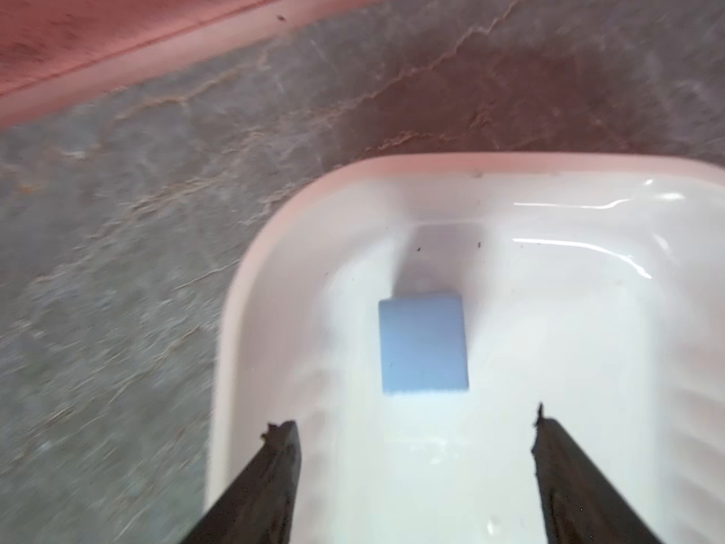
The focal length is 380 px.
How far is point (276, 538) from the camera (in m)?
0.083
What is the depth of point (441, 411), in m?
0.159
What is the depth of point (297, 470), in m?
0.096
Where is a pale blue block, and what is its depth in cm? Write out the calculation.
Location: (422, 321)
Edges: (380, 345), (464, 340)
Size in pixels = sqrt((464 - 380)^2 + (345 - 340)^2) = 84 px
True size ≈ 2.9 cm
Depth = focal length * true size / size in pixels = 380 * 2.9 / 84 = 13.1 cm
